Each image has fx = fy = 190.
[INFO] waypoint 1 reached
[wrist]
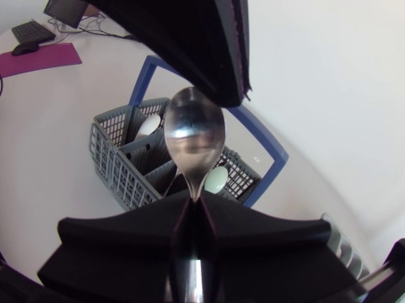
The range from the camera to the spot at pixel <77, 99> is 39.5 cm.
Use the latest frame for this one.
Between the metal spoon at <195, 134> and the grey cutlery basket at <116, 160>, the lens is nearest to the metal spoon.
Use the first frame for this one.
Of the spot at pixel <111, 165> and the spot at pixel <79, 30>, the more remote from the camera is the spot at pixel <79, 30>.
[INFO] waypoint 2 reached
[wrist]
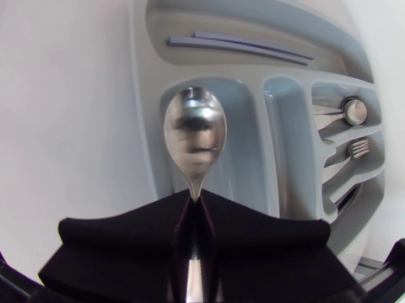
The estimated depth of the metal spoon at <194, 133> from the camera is 8.2 cm.
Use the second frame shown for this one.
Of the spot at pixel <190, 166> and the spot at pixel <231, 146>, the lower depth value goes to the spot at pixel <190, 166>.
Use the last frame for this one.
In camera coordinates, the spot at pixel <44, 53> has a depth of 9.4 cm.
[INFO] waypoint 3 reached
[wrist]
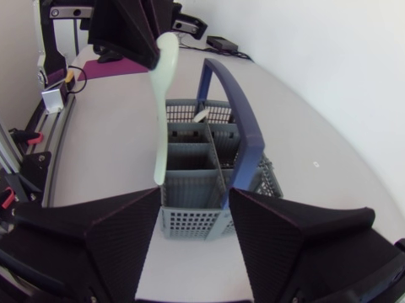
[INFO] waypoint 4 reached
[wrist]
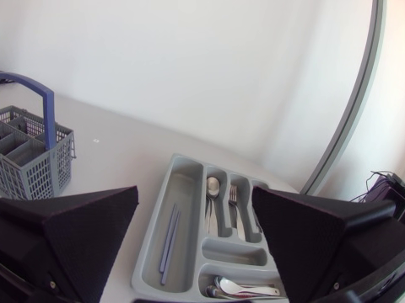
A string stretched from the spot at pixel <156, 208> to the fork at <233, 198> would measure 23.1 cm.
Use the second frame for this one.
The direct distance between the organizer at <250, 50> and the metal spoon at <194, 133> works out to 12.7 cm.
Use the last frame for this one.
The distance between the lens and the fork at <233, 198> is 48.3 cm.
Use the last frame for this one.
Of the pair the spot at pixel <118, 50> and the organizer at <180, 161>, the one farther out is the spot at pixel <118, 50>.
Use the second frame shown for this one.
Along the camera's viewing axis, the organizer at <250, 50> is 16.1 cm out.
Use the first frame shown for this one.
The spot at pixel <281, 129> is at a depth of 73.7 cm.
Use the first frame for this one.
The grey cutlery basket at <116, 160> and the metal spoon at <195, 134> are 16.9 cm apart.
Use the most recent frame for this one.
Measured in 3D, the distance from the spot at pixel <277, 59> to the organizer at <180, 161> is 56.9 cm.
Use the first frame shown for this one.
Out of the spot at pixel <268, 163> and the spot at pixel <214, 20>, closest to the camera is the spot at pixel <214, 20>.
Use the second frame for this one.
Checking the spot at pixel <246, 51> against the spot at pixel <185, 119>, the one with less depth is the spot at pixel <185, 119>.
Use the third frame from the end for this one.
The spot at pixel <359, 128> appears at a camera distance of 20.0 cm.
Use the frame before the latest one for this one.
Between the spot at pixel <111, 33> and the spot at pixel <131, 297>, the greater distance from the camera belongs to the spot at pixel <111, 33>.
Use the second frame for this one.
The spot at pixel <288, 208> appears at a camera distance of 15.3 cm.
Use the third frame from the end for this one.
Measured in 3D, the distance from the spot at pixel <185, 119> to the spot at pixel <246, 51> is 12.4 cm.
